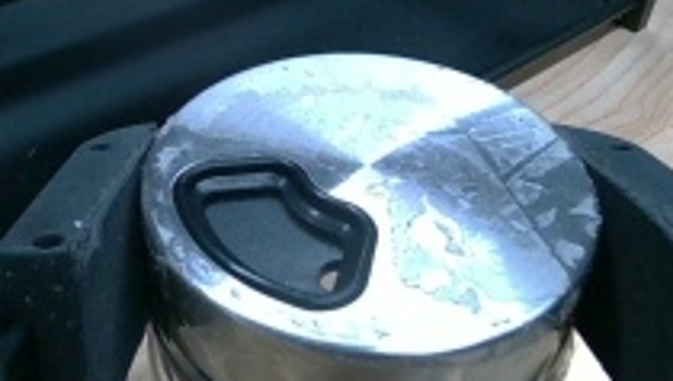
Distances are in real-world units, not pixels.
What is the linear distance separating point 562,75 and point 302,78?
19.8 cm

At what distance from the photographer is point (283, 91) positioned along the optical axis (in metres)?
0.095

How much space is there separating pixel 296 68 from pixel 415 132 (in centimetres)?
2.1

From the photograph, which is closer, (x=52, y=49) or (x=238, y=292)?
(x=238, y=292)

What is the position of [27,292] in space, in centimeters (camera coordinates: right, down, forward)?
(-3.1, 1.0, 6.7)

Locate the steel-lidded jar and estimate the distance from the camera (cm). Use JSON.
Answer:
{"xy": [370, 235], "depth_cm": 7.6}

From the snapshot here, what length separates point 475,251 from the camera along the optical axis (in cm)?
7.5

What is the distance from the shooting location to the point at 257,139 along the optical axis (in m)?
0.087

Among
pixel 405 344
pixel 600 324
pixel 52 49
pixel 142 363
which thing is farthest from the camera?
pixel 52 49

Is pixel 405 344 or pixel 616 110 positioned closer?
pixel 405 344

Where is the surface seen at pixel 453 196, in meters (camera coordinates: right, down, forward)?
(0.013, 0.001, 0.081)

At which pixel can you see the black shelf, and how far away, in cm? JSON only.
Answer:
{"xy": [84, 56], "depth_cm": 23.9}

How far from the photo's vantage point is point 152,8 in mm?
268

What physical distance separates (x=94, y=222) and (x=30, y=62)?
0.611 feet

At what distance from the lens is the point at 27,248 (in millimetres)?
66

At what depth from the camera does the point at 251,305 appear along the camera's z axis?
6.8 centimetres

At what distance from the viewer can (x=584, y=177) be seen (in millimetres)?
86

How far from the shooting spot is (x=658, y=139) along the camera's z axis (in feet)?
0.805
